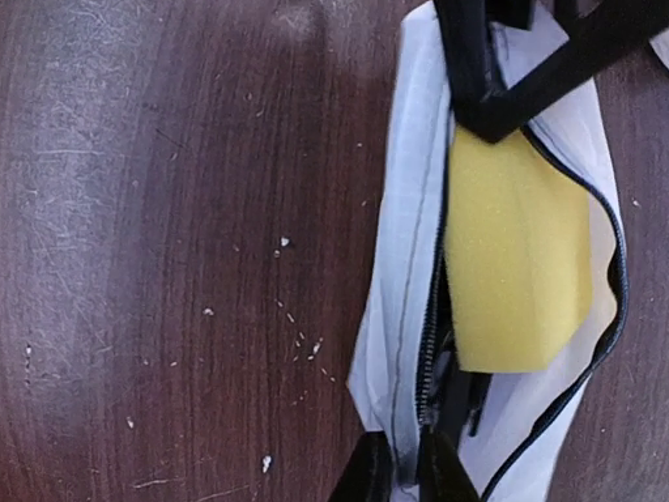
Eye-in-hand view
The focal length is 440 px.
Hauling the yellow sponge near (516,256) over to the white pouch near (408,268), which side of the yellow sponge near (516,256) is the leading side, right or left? left
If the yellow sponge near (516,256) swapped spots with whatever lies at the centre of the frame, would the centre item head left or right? right
